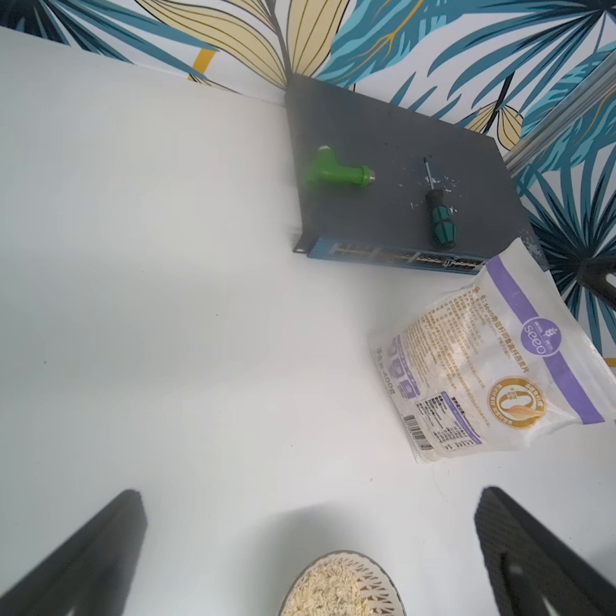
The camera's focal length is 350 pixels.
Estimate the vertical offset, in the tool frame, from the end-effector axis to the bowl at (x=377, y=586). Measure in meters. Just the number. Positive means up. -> -0.238
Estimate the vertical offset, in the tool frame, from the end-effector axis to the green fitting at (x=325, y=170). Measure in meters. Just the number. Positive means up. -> +0.035
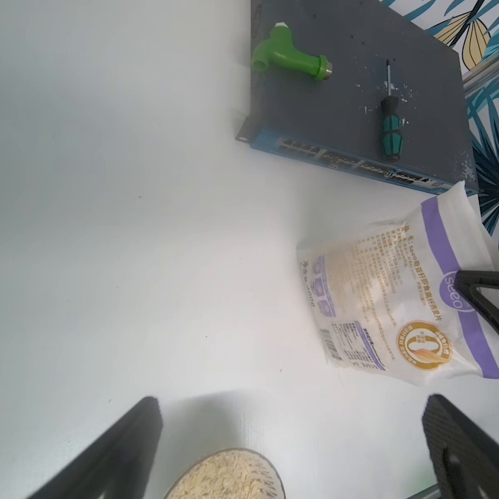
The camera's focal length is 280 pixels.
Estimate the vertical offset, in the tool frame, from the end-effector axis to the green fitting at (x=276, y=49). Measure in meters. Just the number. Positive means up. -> +0.136
